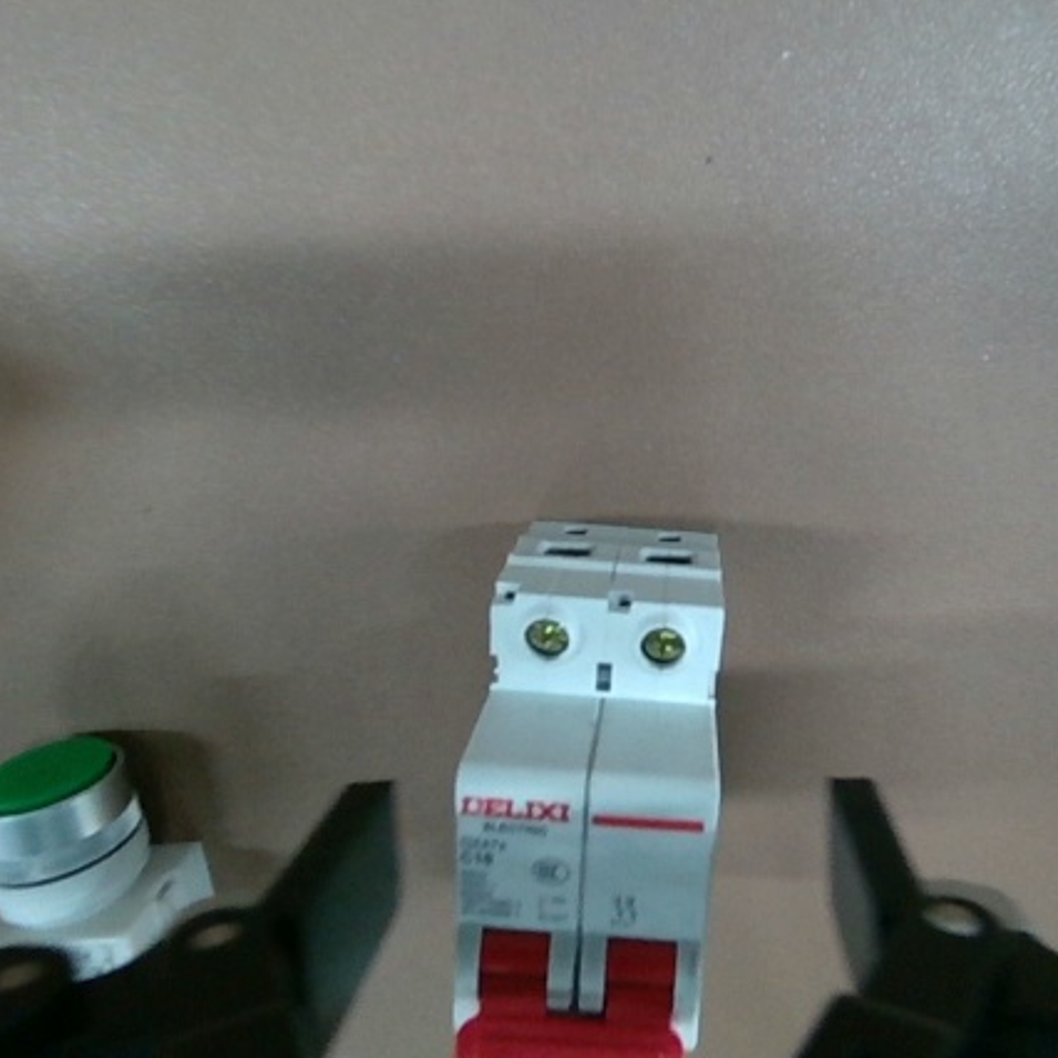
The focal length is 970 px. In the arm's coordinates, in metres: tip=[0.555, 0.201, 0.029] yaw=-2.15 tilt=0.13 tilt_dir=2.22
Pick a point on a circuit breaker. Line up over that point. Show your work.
Circuit breaker: at (602, 798)
Where the gripper would land: (610, 815)
Gap right in the picture ≈ 0.002 m
Gap up in the picture ≈ 0.021 m
Picture right, in the arm's axes = (cos(yaw), sin(yaw)) = (cos(-2.15), sin(-2.15)) = (-0.547, -0.837)
Picture up, in the arm's axes = (-sin(yaw), cos(yaw)) = (0.837, -0.547)
Move = gap right × picture right + gap up × picture up = 0.002 × (-0.547, -0.837) + 0.021 × (0.837, -0.547) = (0.016, -0.013) m
Target = tip + move = (0.555, 0.201) + (0.016, -0.013) = (0.571, 0.188) m
Distance to move = √(0.016² + (-0.013)²) = 0.021 m
Lined up to begin with (within 0.02 m)? 0.021 ≥ 0.02, so no
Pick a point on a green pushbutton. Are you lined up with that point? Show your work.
Green pushbutton: at (53, 825)
Where the gripper would land: (610, 815)
Gap right in the picture ≈ -0.107 m
Gap up in the picture ≈ -0.010 m
Picture right, in the arm's axes = (cos(yaw), sin(yaw)) = (cos(-2.15), sin(-2.15)) = (-0.547, -0.837)
Picture up, in the arm's axes = (-sin(yaw), cos(yaw)) = (0.837, -0.547)
Move = gap right × picture right + gap up × picture up = -0.107 × (-0.547, -0.837) + (-0.010) × (0.837, -0.547) = (0.050, 0.095) m
Target = tip + move = (0.555, 0.201) + (0.050, 0.095) = (0.605, 0.296) m
Distance to move = √(0.050² + 0.095²) = 0.107 m
Lined up (within 0.02 m)? 0.107 ≥ 0.02, so no
